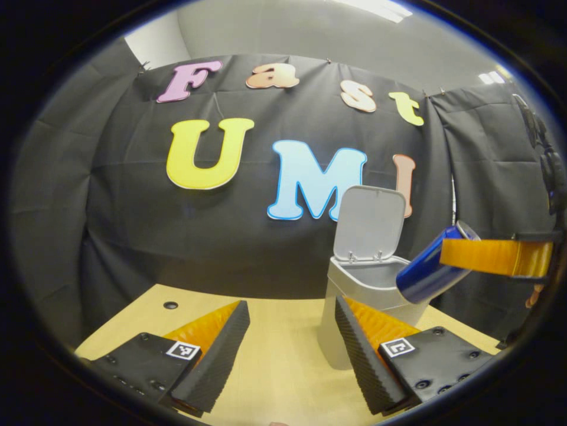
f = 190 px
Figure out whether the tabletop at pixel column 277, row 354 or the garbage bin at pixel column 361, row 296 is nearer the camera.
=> The garbage bin is closest.
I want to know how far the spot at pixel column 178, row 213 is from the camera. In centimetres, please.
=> Depth: 68.6 centimetres.
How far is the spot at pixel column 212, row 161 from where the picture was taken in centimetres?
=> About 71.2 centimetres.
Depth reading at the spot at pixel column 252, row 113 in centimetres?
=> 73.0 centimetres or so.
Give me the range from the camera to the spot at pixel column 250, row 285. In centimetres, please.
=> Somewhere near 74.9 centimetres.
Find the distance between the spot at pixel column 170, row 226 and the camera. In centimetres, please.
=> Around 68.4 centimetres.
